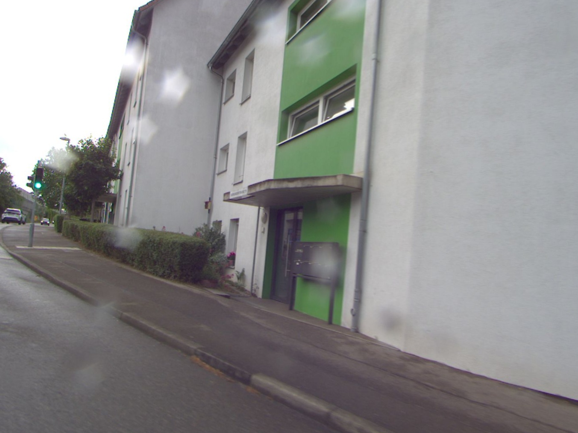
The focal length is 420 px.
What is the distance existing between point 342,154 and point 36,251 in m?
12.3

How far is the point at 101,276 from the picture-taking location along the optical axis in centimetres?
1001

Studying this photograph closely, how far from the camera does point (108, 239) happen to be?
1410 centimetres

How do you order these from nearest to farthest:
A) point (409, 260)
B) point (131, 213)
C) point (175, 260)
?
point (409, 260) < point (175, 260) < point (131, 213)

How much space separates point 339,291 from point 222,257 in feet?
21.6

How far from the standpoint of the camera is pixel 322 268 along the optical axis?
27.1 ft

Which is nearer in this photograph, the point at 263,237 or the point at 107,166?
the point at 263,237

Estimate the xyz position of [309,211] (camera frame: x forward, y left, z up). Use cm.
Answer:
(946, -46, 10)

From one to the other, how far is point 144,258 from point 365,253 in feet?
23.2

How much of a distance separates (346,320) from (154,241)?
19.6 feet

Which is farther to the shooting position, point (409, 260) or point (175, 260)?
point (175, 260)

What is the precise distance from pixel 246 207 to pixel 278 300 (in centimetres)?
343

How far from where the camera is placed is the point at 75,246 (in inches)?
711

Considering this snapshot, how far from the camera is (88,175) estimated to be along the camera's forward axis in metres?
20.8

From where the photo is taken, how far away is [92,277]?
9755mm

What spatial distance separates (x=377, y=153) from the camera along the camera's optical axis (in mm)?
7572

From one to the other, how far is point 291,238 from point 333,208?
2.99m

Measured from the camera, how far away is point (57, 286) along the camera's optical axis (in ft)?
28.5

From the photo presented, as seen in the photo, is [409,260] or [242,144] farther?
[242,144]

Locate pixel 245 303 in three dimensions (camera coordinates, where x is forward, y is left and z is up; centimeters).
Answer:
(977, 101, -198)

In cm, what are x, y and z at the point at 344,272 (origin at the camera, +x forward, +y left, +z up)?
(800, -103, -102)

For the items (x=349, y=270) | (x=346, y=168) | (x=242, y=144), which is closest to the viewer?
(x=349, y=270)

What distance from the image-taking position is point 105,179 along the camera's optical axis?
70.1ft
